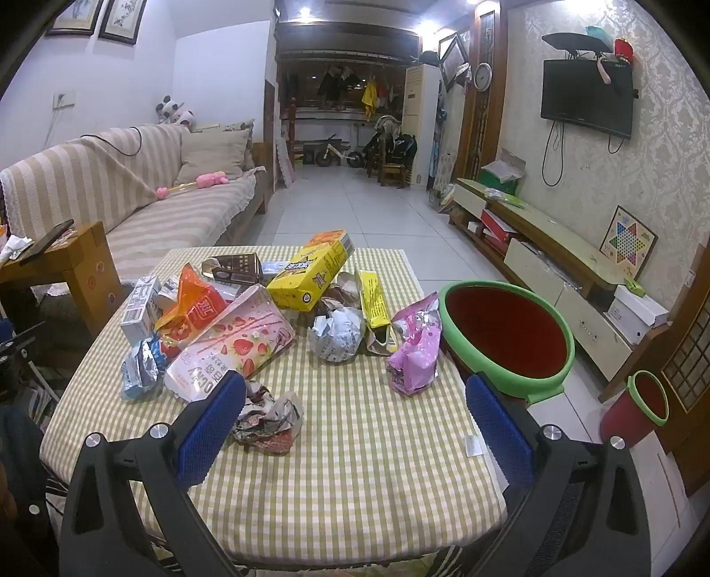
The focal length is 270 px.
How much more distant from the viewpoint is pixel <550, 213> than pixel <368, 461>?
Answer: How much farther pixel <550, 213> is than pixel <368, 461> from the camera: 119.1 cm.
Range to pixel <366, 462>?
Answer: The z-distance from the camera to pixel <366, 462> is 21.7 cm.
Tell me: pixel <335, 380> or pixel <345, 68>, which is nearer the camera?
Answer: Depth-wise, of pixel <335, 380> and pixel <345, 68>, the nearer is pixel <335, 380>.
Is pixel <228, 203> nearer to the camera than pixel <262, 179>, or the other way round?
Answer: For pixel <262, 179> versus pixel <228, 203>, closer to the camera is pixel <228, 203>.
